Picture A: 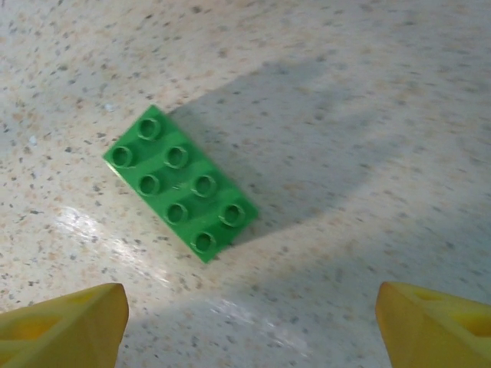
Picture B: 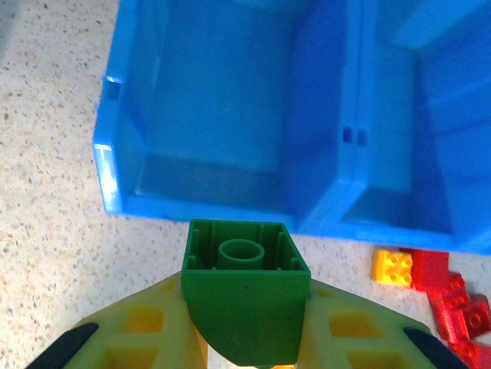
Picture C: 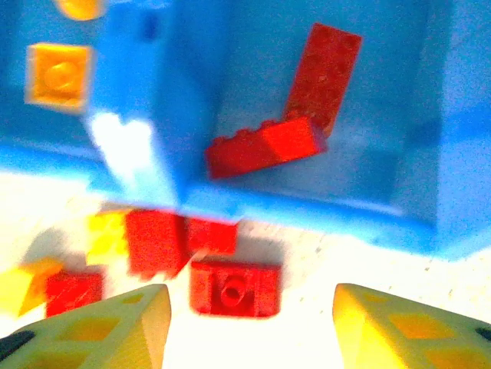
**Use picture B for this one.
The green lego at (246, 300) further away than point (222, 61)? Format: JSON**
{"answer": false}

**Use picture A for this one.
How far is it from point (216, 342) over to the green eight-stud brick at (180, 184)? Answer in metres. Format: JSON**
{"answer_m": 0.080}

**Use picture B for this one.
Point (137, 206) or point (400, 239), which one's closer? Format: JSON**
{"answer": "point (137, 206)"}

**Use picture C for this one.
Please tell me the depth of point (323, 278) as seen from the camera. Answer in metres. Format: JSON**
{"answer_m": 0.207}

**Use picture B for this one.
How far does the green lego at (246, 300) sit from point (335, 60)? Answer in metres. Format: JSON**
{"answer_m": 0.188}

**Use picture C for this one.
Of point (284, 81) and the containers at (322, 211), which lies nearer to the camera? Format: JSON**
{"answer": "containers at (322, 211)"}

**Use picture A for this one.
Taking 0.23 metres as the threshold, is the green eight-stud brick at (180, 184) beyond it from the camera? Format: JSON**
{"answer": false}

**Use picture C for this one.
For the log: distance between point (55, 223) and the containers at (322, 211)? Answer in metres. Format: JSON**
{"answer_m": 0.188}

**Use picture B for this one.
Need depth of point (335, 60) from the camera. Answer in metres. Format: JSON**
{"answer_m": 0.209}

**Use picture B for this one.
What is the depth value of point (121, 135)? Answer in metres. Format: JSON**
{"answer_m": 0.172}

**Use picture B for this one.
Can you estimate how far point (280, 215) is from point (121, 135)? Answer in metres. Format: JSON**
{"answer_m": 0.126}

